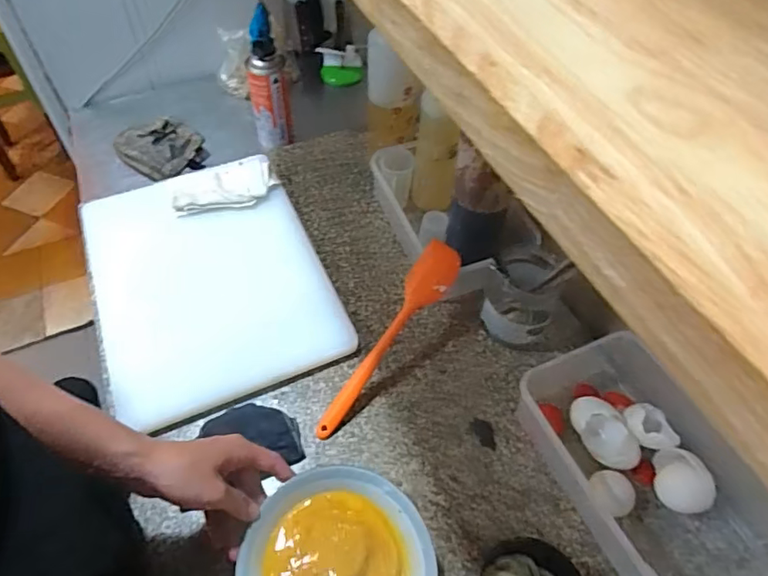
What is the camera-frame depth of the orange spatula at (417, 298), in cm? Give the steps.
Opposite edges: (452, 248), (315, 436)
Actual size parallel to the image plane ≈ 28.1 cm
Size in pixels = √((452 - 315)² + (436 - 248)²) = 233 px
Focal length ≈ 540 px
Depth = focal length × actual size / size in pixels = 540 × 28.1 / 233 = 65.1 cm
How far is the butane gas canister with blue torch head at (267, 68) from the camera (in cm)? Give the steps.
Opposite edges: (258, 1), (275, 151)
Actual size parallel to the image plane ≈ 25.4 cm
Size in pixels = √((275 - 258)² + (151 - 1)²) = 151 px
Depth = focal length × actual size / size in pixels = 540 × 25.4 / 151 = 90.8 cm
